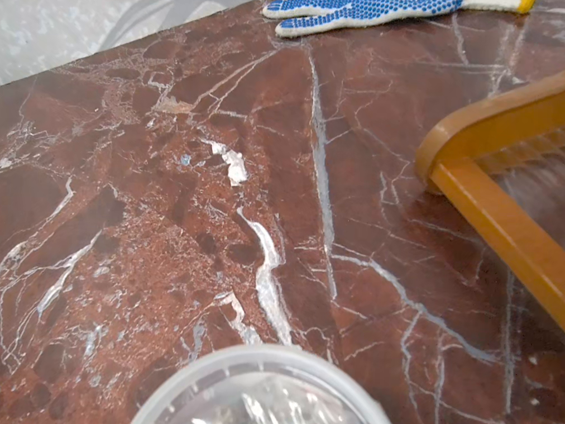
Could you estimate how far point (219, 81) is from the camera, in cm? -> 31.3 centimetres.
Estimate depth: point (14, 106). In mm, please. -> 331 millimetres.
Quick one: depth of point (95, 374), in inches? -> 6.3 inches.
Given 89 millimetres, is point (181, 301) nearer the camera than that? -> No.
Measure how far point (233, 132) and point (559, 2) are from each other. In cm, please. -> 26.5 centimetres.
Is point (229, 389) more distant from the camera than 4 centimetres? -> Yes.
